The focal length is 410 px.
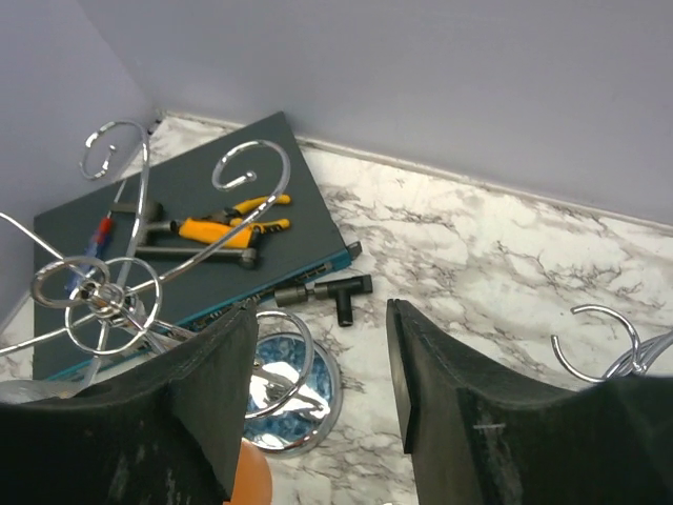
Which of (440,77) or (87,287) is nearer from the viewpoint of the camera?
(87,287)

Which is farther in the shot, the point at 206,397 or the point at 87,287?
the point at 87,287

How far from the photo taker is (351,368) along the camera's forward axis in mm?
509

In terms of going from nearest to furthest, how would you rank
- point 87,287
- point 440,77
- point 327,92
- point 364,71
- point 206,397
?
point 206,397
point 87,287
point 440,77
point 364,71
point 327,92

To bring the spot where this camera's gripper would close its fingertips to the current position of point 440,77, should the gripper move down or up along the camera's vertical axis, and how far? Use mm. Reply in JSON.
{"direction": "up", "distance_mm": 234}

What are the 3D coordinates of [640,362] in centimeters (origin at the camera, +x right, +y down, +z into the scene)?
(33.3, 11.8, 45.0)

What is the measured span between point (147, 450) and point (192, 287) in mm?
515

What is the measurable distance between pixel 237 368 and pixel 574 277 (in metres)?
0.512

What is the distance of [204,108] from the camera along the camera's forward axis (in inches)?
30.01

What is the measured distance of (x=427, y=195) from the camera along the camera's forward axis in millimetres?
607

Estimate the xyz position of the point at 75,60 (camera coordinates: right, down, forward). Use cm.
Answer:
(-43.0, -31.7, 66.1)

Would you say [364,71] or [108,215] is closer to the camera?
[364,71]

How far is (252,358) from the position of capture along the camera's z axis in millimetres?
140

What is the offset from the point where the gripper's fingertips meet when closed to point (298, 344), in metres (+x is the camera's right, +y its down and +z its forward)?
(-0.046, 0.091, 0.365)

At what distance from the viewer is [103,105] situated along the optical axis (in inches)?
28.60

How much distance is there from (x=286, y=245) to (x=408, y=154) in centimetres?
23.9

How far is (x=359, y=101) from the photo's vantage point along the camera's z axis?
0.587 meters

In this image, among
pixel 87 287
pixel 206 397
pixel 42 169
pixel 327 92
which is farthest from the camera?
pixel 42 169

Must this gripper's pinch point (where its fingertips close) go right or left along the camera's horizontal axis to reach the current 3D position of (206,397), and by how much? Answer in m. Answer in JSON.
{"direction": "left", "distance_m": 0.024}

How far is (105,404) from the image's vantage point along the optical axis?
0.201 feet

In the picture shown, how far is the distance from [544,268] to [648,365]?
0.151m

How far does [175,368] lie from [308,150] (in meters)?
0.633

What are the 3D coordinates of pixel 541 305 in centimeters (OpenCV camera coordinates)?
(24.8, 6.2, 50.4)

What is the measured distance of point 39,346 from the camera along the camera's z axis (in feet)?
1.803

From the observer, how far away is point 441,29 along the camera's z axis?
440 millimetres

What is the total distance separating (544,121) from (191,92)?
0.582m

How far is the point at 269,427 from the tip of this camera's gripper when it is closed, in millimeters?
384
